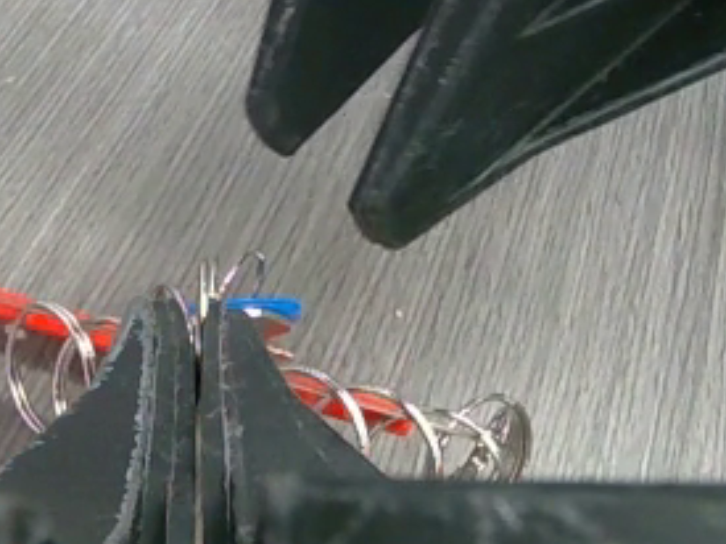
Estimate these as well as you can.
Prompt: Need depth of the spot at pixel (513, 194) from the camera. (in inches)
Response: 11.8

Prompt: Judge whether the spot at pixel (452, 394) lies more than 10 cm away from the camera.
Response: yes

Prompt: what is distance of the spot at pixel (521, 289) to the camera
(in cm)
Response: 28.2

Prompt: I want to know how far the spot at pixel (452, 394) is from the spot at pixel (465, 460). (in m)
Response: 0.019

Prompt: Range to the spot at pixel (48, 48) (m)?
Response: 0.288

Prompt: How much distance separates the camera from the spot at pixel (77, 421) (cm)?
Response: 9.8

